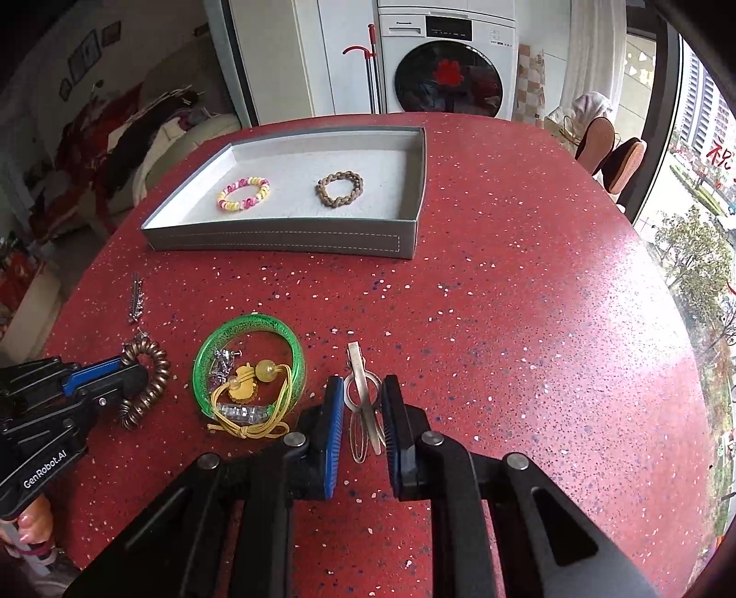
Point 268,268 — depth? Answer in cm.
21.8 centimetres from the camera.
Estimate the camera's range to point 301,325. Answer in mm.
183 millimetres from the camera.
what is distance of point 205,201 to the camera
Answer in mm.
Somewhere near 303 millimetres.
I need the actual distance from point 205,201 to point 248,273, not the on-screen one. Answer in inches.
Roughly 6.9 inches in a straight line.
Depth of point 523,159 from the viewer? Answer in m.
0.304 metres.
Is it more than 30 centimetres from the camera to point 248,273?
No.
